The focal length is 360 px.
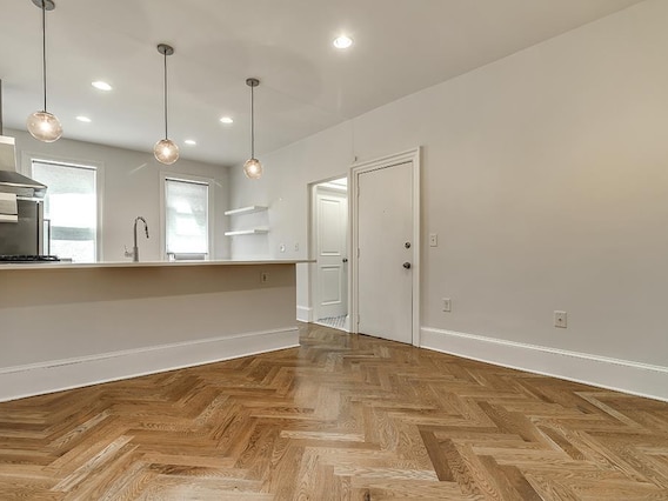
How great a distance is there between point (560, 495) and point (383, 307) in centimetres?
277

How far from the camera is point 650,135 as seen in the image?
242 centimetres

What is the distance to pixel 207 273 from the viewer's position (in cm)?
333

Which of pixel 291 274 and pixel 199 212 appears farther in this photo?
pixel 199 212

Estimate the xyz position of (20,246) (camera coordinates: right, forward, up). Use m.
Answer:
(-3.47, 3.96, 0.04)

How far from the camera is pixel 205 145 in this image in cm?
560

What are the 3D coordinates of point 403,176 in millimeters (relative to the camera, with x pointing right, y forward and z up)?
(776, 3932, 813)

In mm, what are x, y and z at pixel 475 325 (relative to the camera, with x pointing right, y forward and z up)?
(1335, 3338, -703)

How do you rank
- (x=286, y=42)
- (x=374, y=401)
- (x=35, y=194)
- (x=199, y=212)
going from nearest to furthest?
(x=374, y=401)
(x=286, y=42)
(x=35, y=194)
(x=199, y=212)

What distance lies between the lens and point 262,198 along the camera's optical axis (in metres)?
6.07

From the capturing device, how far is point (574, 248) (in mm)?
2756

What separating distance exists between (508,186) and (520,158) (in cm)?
25

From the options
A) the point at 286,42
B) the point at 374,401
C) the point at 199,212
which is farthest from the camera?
the point at 199,212

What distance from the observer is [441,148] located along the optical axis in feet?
11.8

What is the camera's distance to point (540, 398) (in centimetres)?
242

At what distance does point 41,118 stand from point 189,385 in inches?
85.1

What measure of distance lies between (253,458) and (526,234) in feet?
8.75

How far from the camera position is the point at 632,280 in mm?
2505

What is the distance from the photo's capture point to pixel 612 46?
256 cm

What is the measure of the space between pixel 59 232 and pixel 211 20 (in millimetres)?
4250

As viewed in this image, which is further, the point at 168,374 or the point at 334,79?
the point at 334,79

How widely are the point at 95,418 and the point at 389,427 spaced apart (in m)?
1.75
